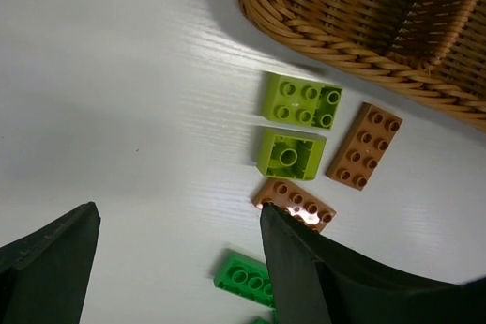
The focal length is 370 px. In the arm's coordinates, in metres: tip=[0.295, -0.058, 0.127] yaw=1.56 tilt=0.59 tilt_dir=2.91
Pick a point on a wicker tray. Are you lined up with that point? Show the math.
Wicker tray: at (411, 31)
Where the gripper would land: (160, 142)
Gap right in the picture ≈ 0.167 m
Gap up in the picture ≈ 0.075 m
Picture right, in the arm's axes = (cos(yaw), sin(yaw)) = (cos(1.56), sin(1.56)) = (0.011, 1.000)
Picture up, in the arm's axes = (-sin(yaw), cos(yaw)) = (-1.000, 0.011)
Move = gap right × picture right + gap up × picture up = 0.167 × (0.011, 1.000) + 0.075 × (-1.000, 0.011) = (-0.073, 0.168) m
New position = tip + move = (0.295, -0.058) + (-0.073, 0.168) = (0.222, 0.110) m
Length of the move = √((-0.073)² + 0.168²) = 0.183 m
Lined up (within 0.02 m)? 0.183 ≥ 0.02, so no
